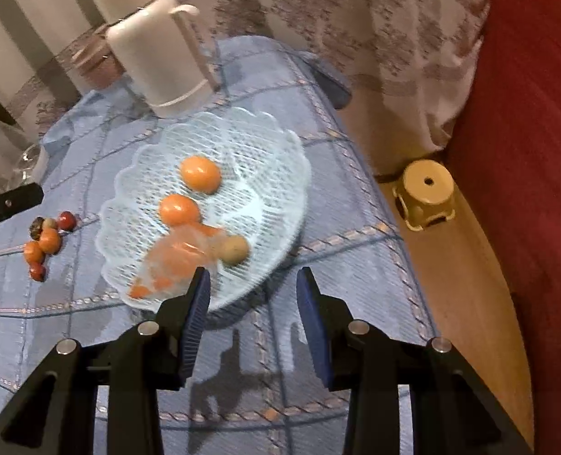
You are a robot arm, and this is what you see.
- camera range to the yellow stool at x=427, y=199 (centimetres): 85.5
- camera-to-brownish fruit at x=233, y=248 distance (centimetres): 23.8
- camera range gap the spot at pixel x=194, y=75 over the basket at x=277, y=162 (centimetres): 10.1
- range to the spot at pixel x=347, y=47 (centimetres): 60.1
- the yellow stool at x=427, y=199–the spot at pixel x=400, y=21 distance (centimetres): 57.3
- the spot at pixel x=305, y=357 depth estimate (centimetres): 20.0
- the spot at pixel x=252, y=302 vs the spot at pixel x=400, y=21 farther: spot at pixel x=400, y=21
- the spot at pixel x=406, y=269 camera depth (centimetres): 22.1
